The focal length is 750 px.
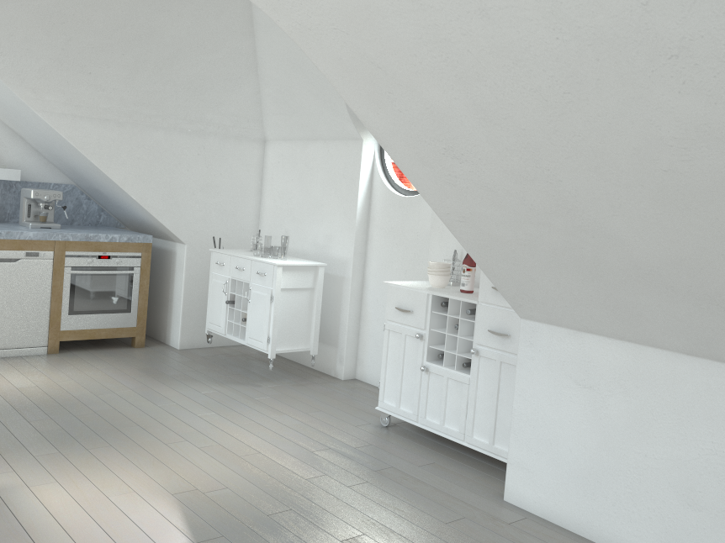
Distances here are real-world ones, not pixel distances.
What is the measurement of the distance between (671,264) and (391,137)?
1.10 m

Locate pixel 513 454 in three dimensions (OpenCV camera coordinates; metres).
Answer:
(0.74, 0.89, 3.71)

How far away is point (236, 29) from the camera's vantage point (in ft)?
17.5

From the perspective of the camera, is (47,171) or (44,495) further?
(47,171)

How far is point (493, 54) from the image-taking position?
6.92ft

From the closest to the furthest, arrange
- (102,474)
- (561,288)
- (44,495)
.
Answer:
(561,288) < (44,495) < (102,474)

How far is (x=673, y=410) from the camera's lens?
3083 mm

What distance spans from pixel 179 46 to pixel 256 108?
40.2 inches

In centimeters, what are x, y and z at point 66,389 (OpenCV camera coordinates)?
(-196, 78, 498)

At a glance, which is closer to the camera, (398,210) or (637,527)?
(637,527)

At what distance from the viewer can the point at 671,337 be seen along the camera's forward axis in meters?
2.98

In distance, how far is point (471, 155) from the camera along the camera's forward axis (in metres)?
2.64

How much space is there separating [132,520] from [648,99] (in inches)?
102

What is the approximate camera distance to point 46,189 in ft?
21.6

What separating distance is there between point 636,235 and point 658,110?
650 millimetres

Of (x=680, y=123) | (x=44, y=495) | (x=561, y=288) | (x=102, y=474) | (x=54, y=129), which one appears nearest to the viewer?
(x=680, y=123)

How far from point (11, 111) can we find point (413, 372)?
12.5 ft

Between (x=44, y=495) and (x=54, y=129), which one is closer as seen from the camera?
(x=44, y=495)

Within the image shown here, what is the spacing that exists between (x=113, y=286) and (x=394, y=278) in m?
2.37

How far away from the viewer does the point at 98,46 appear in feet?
17.0

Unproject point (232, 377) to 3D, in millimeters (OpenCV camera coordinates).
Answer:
(-977, 798, 5650)

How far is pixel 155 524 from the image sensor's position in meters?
3.17

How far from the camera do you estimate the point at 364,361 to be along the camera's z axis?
5.87 m
